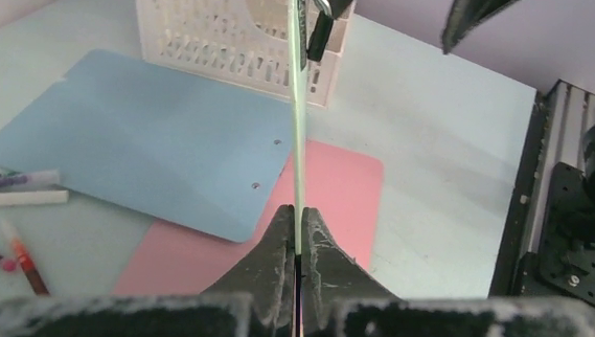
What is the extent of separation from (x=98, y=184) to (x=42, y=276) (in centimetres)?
10.5

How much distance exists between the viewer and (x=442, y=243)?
1.607ft

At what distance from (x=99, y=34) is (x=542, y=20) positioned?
2.194 feet

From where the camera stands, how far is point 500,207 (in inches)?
21.10

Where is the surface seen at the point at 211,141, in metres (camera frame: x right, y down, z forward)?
(-0.099, -0.031, 0.525)

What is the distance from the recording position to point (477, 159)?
22.97 inches

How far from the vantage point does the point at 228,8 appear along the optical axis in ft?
1.72

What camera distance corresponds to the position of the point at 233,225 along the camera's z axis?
1.481 ft

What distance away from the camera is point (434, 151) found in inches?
22.86

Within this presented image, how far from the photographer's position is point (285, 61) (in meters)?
0.56

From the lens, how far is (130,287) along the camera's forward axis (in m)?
0.41

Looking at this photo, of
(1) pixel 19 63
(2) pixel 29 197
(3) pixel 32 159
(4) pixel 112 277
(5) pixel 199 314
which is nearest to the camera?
(5) pixel 199 314

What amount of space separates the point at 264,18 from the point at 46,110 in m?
0.28

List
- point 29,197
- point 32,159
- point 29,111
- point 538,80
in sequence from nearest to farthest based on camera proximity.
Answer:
point 29,197, point 32,159, point 29,111, point 538,80

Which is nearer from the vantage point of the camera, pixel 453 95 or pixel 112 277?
pixel 112 277

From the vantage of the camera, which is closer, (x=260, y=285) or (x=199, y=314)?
(x=199, y=314)

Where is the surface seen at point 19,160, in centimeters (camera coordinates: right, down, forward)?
(-29.3, -0.8, 47.6)

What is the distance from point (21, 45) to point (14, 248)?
321 mm

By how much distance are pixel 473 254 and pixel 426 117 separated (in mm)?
215

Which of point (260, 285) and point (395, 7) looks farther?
point (395, 7)

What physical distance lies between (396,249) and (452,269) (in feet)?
0.20

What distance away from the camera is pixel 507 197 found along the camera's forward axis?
548 mm

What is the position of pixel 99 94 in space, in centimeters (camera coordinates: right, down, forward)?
(-24.3, -9.1, 55.6)
